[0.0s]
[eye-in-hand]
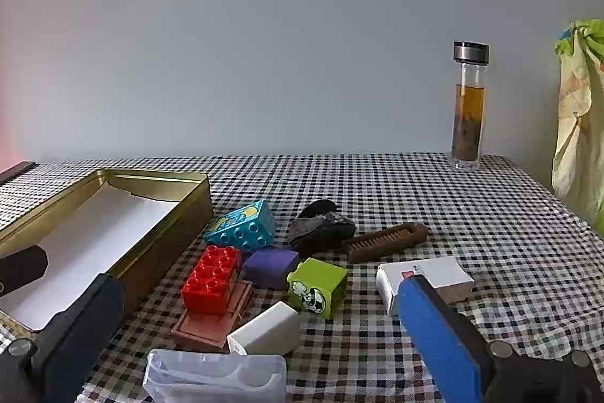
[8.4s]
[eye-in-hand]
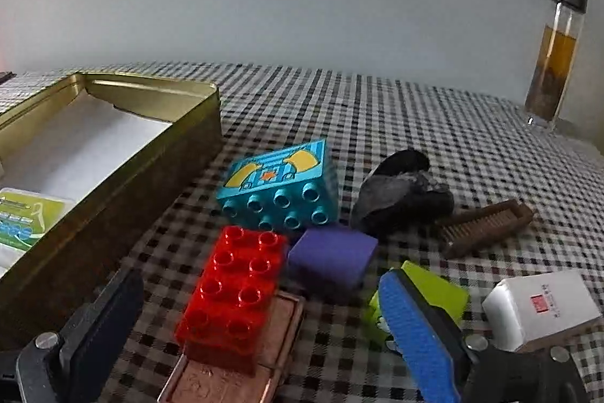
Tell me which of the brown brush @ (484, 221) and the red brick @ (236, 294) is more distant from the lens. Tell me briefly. Farther: the brown brush
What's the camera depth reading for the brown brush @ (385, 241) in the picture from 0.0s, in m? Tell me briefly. 0.308m from the camera.
